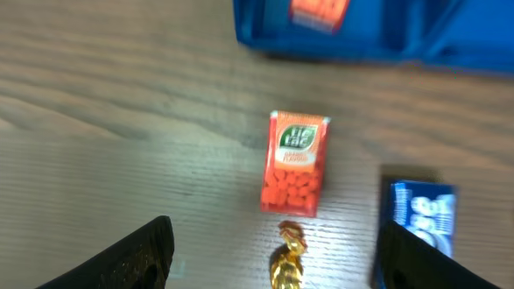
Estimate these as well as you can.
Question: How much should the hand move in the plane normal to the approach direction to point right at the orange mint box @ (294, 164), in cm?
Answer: right by 1.0 / down by 2.1

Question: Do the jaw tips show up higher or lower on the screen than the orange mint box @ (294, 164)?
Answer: lower

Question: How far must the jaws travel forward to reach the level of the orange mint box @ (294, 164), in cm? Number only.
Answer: 7.7

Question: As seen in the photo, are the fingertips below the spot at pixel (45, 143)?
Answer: yes

